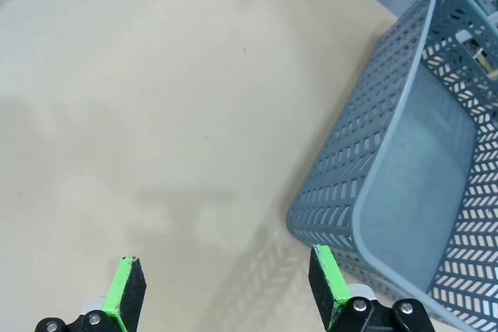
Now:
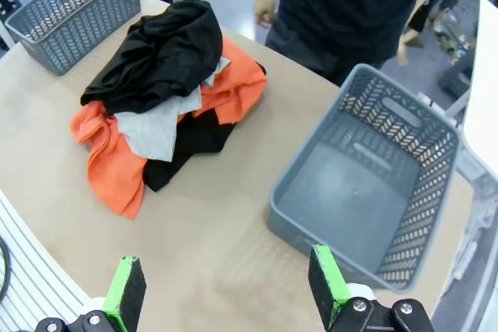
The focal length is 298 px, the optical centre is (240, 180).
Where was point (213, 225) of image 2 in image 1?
[190, 231]
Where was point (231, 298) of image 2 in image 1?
out of view
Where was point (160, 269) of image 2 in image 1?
hidden
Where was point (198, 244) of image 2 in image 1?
[166, 268]
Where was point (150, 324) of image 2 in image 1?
out of view
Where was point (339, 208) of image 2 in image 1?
[394, 190]
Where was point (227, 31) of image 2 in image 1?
out of view
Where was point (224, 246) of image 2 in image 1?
[214, 269]
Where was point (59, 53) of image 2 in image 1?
out of view
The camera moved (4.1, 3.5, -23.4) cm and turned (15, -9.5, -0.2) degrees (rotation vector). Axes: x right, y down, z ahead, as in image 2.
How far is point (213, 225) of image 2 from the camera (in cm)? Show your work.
Same point in image 1: (190, 231)
Lens distortion: small
Without the rotation = (190, 231) rotated by (-15, 9.5, 0.2) degrees = (238, 316)
Parallax in y = 316 - 225 = 91 px
Pixels from centre = 316 - 180 = 136 px
Depth = (focal length * move down - pixels from centre * move ahead) / parallax = (298 * 3.5 - 136 * (-23.4)) / 91 = (1043 - (-3182.4)) / 91 = 4225.4 / 91 = 46.4 cm
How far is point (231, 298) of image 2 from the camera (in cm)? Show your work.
Same point in image 1: out of view, so can't triangulate
Depth by eye: about 42.3 cm
